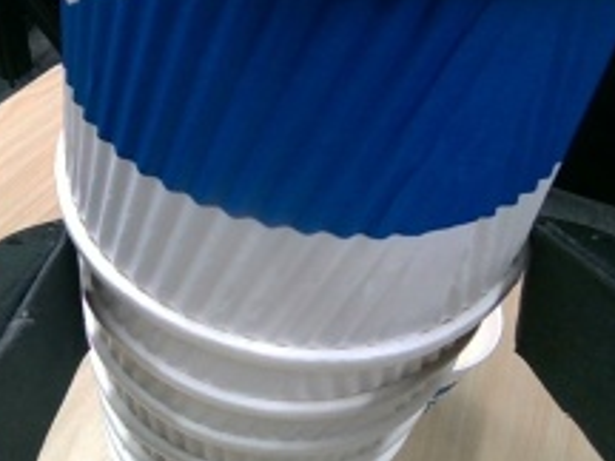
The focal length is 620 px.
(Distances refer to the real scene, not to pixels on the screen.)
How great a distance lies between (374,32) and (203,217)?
0.03 m

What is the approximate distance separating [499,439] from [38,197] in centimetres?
33.0

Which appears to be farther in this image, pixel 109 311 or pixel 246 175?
pixel 109 311

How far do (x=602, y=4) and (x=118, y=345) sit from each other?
0.07m

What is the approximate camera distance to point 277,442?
0.09 meters

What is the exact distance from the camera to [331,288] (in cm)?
6.7

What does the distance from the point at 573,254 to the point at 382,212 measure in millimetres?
36

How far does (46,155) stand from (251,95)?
1.426 ft

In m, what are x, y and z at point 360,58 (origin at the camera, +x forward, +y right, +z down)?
(0.051, 0.004, -0.014)

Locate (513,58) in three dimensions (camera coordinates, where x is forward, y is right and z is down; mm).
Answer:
(53, 17, -14)

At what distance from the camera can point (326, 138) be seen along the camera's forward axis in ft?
0.18

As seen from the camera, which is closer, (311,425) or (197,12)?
(197,12)

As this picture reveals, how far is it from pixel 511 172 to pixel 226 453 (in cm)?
6.0

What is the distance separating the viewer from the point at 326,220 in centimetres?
6.2

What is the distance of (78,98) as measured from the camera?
0.07 meters

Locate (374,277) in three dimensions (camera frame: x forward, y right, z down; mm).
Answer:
(67, 7, 5)

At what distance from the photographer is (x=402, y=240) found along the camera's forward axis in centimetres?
6.5

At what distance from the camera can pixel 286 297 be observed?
0.07 meters

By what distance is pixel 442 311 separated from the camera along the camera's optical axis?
3.00 inches

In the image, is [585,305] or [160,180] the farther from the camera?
[585,305]

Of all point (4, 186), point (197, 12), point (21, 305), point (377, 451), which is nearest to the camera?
point (197, 12)

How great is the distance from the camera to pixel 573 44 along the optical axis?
0.206 feet

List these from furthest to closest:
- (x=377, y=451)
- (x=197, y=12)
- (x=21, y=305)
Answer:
(x=377, y=451)
(x=21, y=305)
(x=197, y=12)
